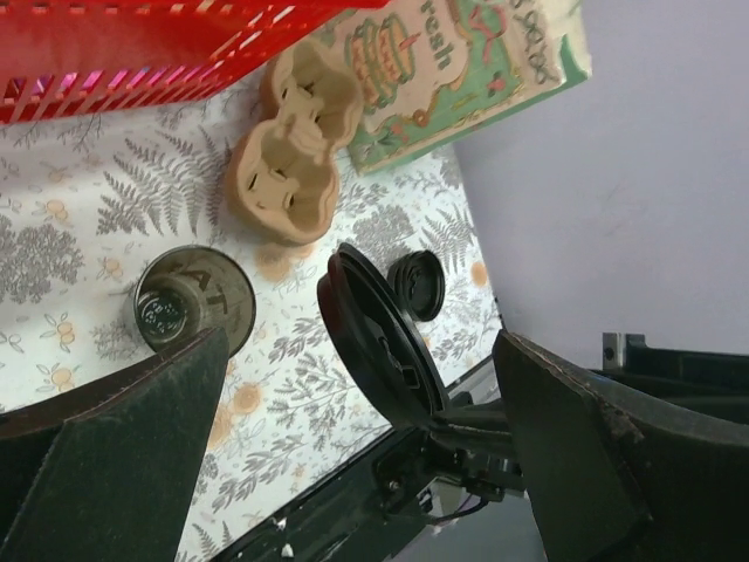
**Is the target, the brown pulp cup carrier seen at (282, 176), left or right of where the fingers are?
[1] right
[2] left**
[2] left

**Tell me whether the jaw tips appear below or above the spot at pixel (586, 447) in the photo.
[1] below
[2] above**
[2] above

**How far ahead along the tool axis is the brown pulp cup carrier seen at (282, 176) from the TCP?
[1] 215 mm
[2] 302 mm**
[2] 302 mm

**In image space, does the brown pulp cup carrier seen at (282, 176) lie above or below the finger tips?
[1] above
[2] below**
[1] above

